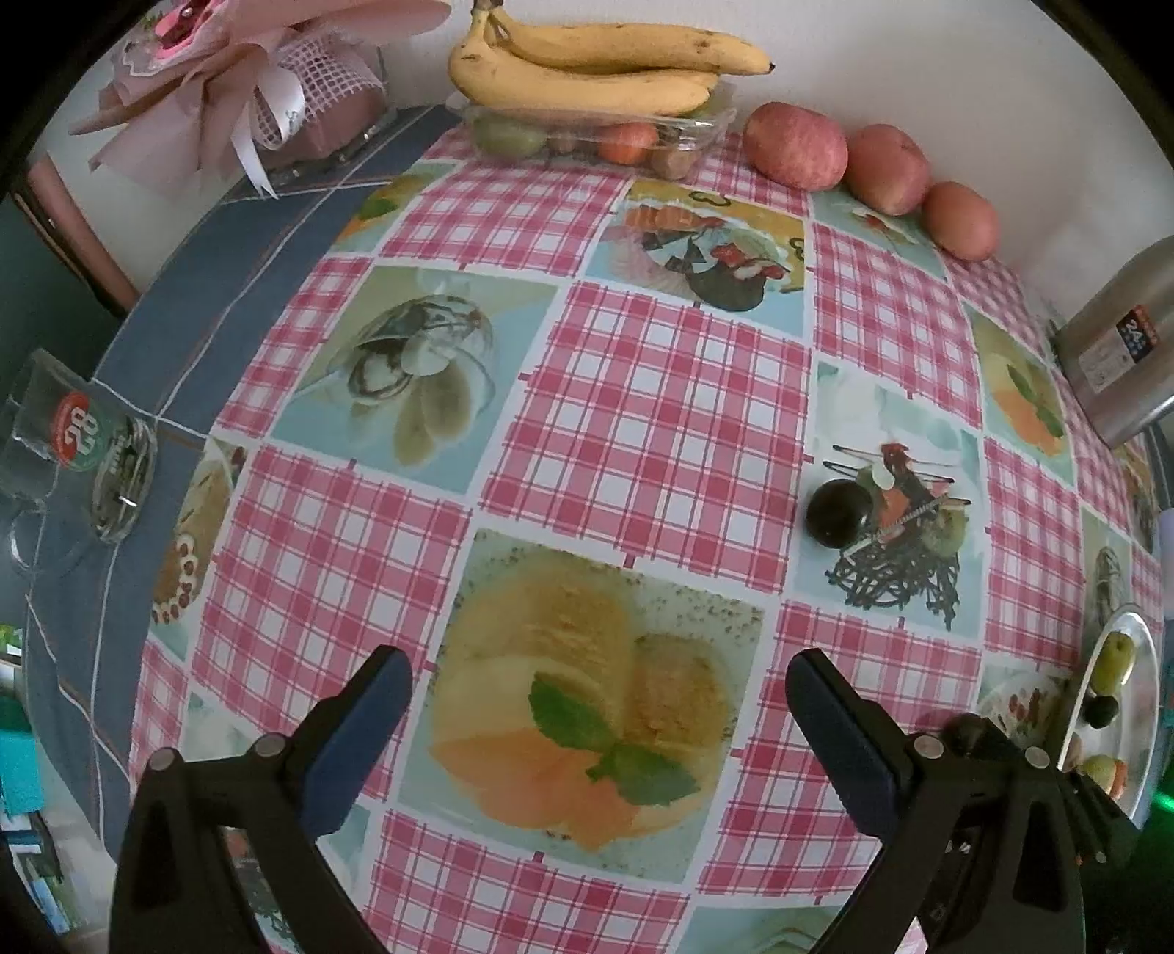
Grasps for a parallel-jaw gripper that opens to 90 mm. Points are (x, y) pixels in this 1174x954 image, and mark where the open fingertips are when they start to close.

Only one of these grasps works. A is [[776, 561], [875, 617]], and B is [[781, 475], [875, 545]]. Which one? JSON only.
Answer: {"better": "B", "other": "misses"}

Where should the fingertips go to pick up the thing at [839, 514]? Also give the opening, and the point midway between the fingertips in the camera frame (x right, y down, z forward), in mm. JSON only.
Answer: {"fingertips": [[801, 468], [854, 569]], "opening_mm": 47, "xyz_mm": [96, 1, 167]}

